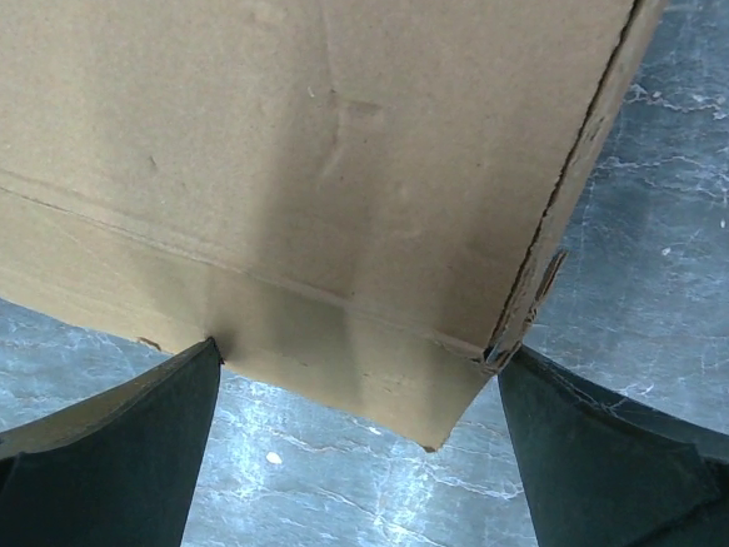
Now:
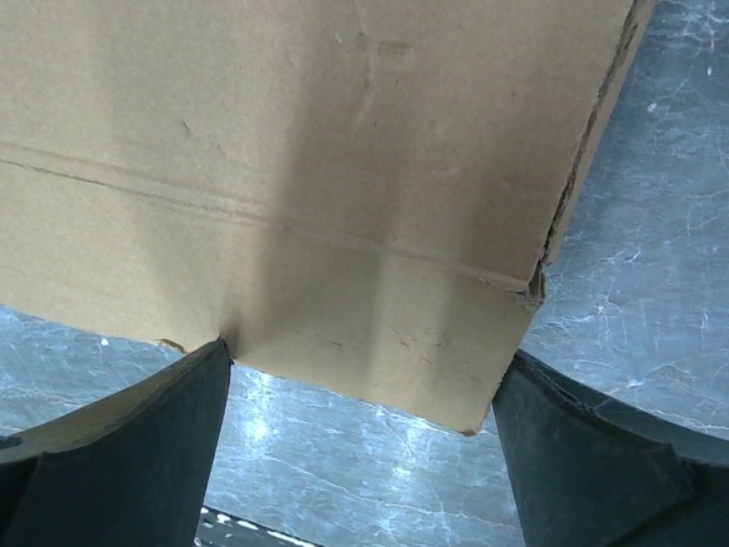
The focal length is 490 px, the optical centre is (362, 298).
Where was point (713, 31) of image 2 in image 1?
[725, 189]
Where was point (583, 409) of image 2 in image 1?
on the gripper
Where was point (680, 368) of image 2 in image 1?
hidden
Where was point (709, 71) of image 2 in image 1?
[722, 224]
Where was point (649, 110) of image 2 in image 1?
[664, 254]
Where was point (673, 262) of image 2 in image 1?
[687, 398]
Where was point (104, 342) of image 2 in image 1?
hidden
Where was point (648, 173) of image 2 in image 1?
[662, 312]
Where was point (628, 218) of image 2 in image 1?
[641, 352]
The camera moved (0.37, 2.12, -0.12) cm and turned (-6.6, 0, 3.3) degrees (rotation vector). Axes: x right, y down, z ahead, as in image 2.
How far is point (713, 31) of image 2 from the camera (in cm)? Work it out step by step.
Same point in image 1: (725, 189)
Lens distortion: small
Corrected for the turn = (725, 189) rotated by (6.6, 0, -3.3) degrees = (729, 106)
Disparity in y = 106 - 31 = 75 px
Pixels from centre = 106 - 298 = -192 px
Depth = (focal length * move down - pixels from centre * move ahead) / disparity = (490 * 2.12 - (-192) * (-0.12)) / 75 = (1038.8 - 23.04) / 75 = 1015.76 / 75 = 13.5 cm
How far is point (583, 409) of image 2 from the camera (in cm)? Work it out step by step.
Same point in image 1: it moves with the camera, so can't triangulate
Depth ~ 9.2 cm
